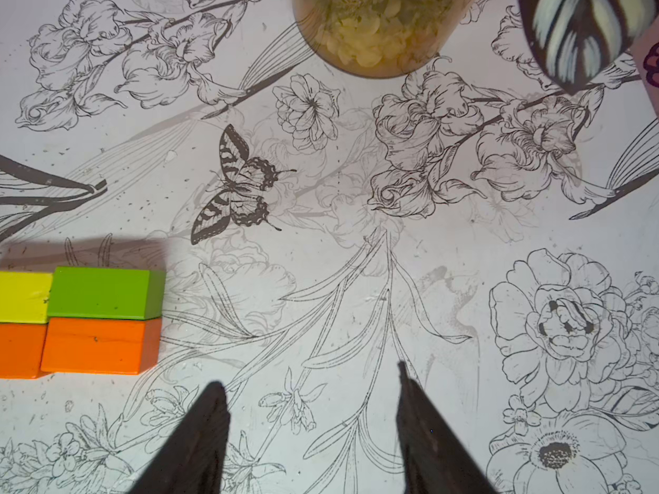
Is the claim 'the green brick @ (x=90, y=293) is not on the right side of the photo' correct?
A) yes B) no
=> A
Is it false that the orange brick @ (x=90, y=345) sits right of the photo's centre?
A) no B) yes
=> B
